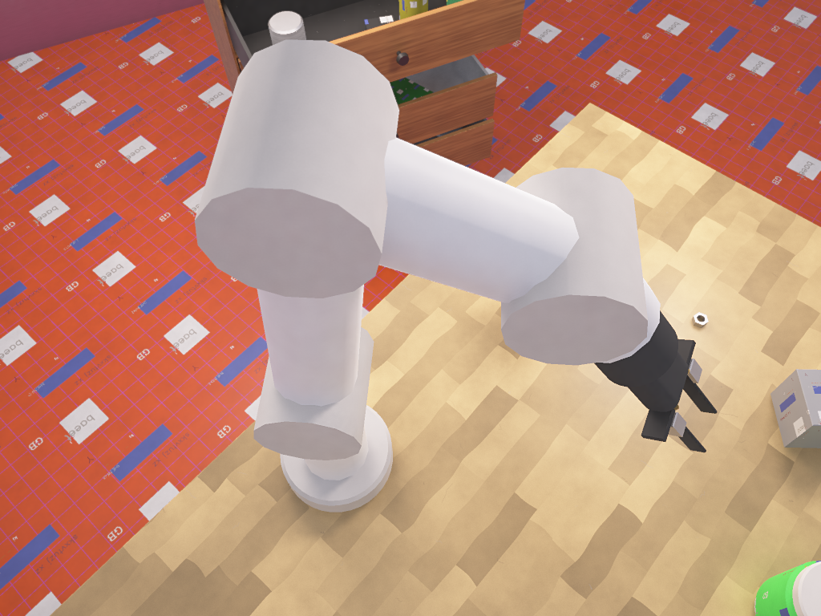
Prompt: Seen from the camera, which is farther off, point [358, 296] or the nut @ [698, 322]?
Response: the nut @ [698, 322]

Prompt: how much behind point [329, 442] is point [661, 175]
Response: 40.7 cm

Prompt: What's the distance between point [358, 296] and the nut @ [698, 322]?
Response: 56.5 cm

Prompt: I'm wondering how far point [434, 252] is from point [463, 280].
Response: 3.4 cm

Prompt: Give me the depth of point [463, 280].
Response: 41.3 cm

Prompt: From where this photo was taken, how far away is point [355, 518]?
Response: 75.1 cm

